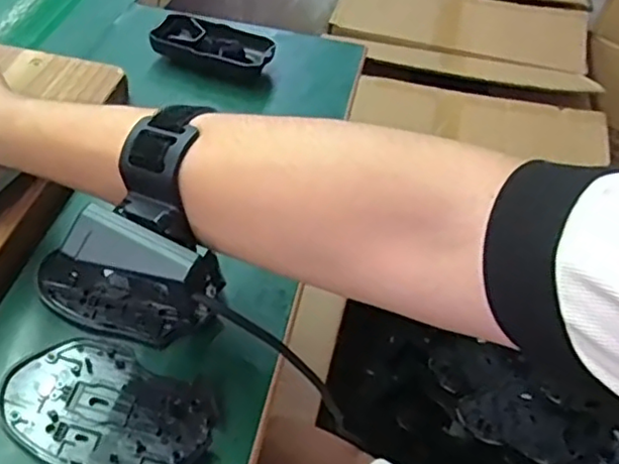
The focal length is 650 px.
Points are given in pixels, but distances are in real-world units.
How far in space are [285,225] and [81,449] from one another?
16.8 cm

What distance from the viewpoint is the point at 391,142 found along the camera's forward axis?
0.903 feet

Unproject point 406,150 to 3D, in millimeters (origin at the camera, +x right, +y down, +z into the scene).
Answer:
(39, -34, 273)

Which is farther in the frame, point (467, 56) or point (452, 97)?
point (467, 56)

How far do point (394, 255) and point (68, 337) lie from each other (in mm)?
214

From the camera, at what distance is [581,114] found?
3.735 feet

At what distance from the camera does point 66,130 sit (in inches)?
13.23

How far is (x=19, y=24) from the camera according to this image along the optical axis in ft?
2.072

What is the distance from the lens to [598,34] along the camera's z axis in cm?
140.3

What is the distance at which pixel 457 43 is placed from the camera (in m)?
1.400

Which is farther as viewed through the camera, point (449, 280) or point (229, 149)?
point (229, 149)

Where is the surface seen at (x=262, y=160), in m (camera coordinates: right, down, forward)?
(-0.021, -0.032, 0.288)

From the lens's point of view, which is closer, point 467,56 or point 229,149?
point 229,149

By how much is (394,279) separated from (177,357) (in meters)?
0.161

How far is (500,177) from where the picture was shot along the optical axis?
0.857 feet

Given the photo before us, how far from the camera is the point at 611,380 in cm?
24.3

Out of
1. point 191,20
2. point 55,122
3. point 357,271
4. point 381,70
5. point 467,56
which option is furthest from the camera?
point 467,56

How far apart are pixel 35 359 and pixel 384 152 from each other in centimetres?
23.8

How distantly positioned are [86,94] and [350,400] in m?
0.502

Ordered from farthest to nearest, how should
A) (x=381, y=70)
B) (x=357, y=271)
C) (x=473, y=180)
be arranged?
(x=381, y=70), (x=357, y=271), (x=473, y=180)

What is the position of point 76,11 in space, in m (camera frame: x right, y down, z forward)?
(-0.243, -0.230, 0.650)

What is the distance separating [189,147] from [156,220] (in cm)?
3.9

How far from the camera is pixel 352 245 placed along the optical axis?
0.934 feet
